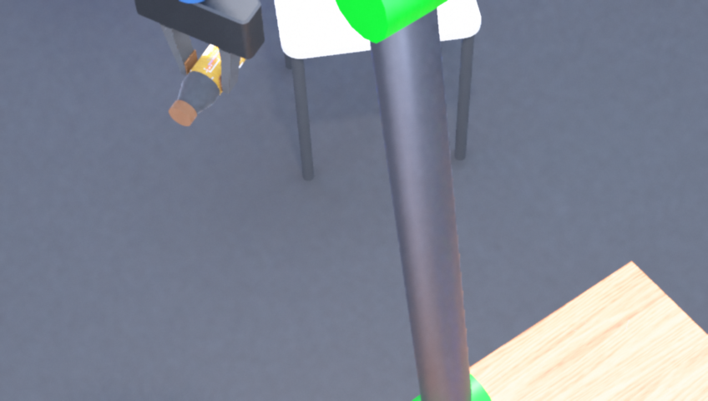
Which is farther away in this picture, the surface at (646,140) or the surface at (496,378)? surface at (646,140)
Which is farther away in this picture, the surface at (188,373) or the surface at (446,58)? surface at (446,58)
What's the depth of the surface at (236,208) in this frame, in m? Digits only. 2.88
